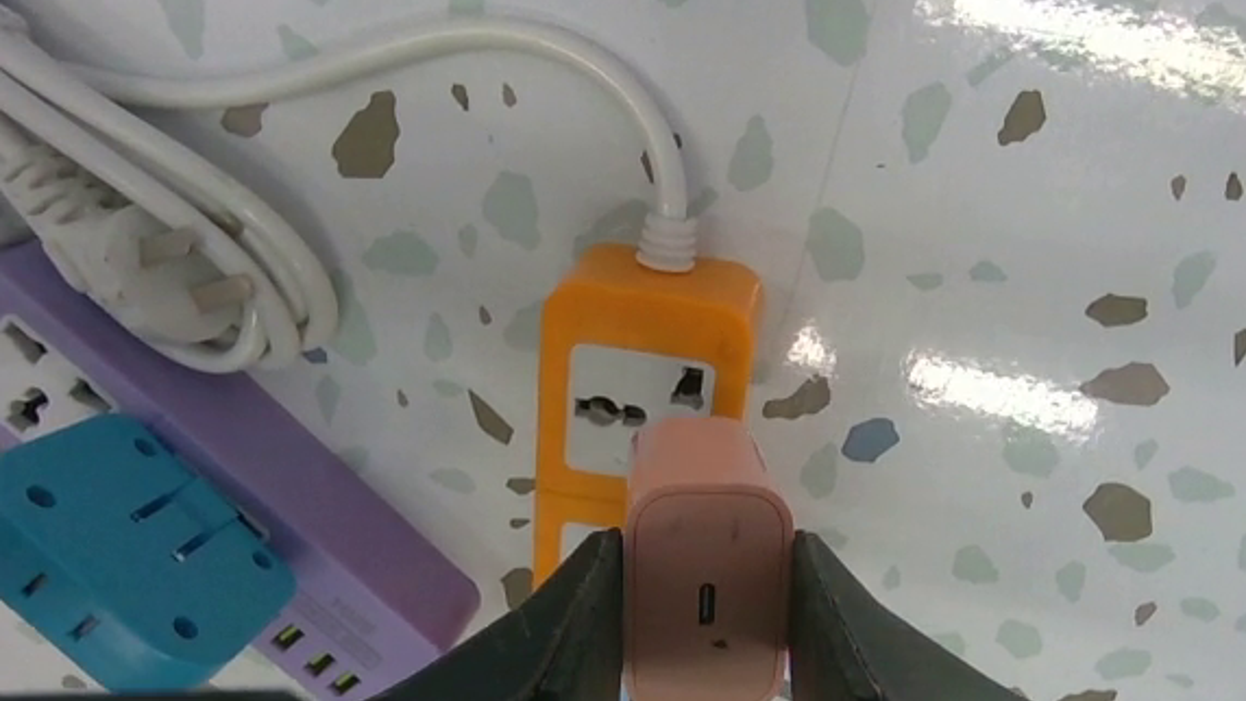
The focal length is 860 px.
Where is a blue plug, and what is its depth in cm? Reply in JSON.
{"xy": [133, 567], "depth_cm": 18.6}
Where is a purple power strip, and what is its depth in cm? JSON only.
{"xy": [380, 604], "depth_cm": 24.2}
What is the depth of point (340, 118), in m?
0.209
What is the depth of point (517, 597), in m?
0.273
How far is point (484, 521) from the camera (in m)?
0.261
